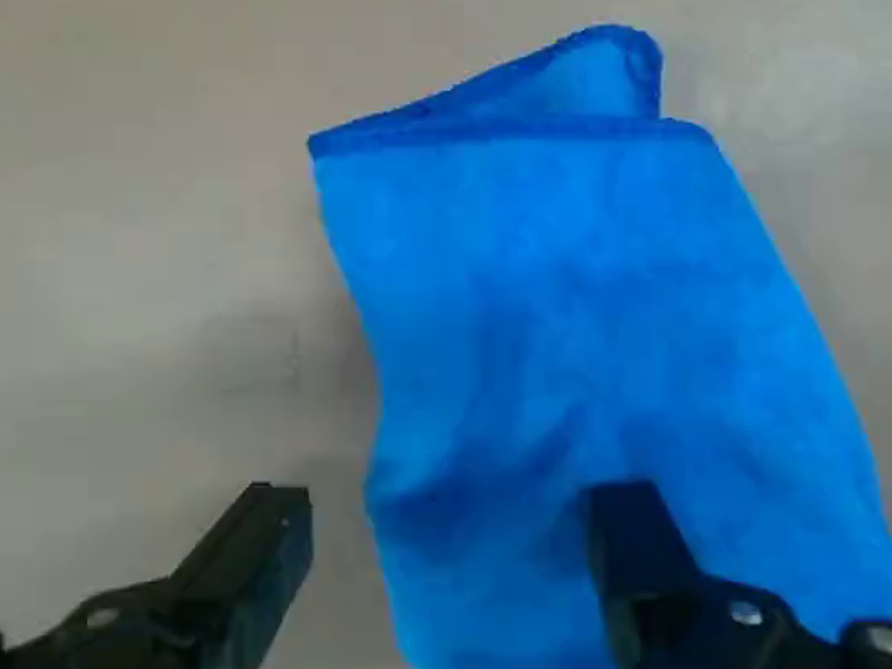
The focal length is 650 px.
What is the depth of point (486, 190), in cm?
14.7
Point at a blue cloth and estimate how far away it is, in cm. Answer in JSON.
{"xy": [585, 315], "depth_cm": 15.3}
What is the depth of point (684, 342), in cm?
15.3
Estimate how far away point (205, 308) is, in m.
0.200
